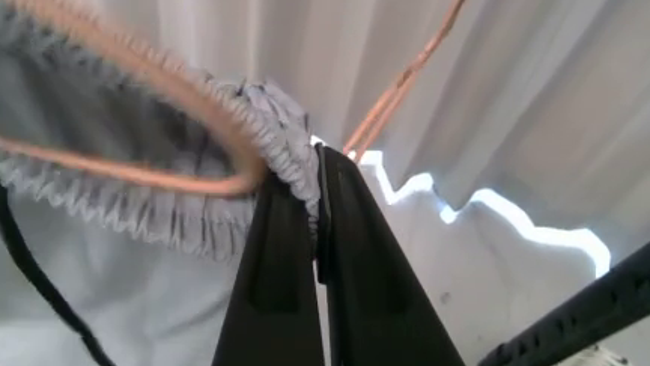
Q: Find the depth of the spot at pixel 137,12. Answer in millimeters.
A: ~1208 mm
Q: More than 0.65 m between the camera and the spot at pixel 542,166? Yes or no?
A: yes
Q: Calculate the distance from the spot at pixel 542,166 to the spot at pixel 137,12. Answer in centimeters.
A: ~107.3 cm
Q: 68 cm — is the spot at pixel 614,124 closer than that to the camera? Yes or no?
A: no
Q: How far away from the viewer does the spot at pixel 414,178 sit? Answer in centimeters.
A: ~131.6 cm
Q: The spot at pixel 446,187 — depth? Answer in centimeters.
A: ~129.6 cm
